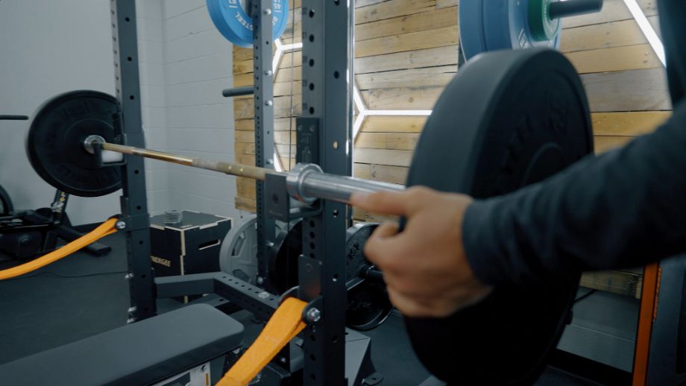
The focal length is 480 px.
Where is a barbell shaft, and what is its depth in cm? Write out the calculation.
Position in the image: (297, 178)
Edge pixels: (100, 144), (402, 189)
Apparent size = √((402 - 100)² + (189 - 144)²) = 305 px
True size ≈ 64.2 cm
Distance = focal length × true size / apparent size = 480 × 64.2 / 305 = 101.0 cm
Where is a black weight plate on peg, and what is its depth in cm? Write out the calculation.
Position in the image: (361, 288)
Edge pixels: (356, 225), (369, 329)
Apparent size = √((369 - 356)² + (329 - 225)²) = 105 px
True size ≈ 34.7 cm
Distance = focal length × true size / apparent size = 480 × 34.7 / 105 = 158.6 cm
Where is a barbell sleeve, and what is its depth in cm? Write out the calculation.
Position in the image: (329, 184)
Edge pixels: (286, 181), (403, 188)
Apparent size = √((403 - 286)² + (188 - 181)²) = 117 px
True size ≈ 23.8 cm
Distance = focal length × true size / apparent size = 480 × 23.8 / 117 = 97.6 cm
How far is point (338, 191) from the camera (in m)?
0.94
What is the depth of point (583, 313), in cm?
188.0
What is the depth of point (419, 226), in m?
0.55
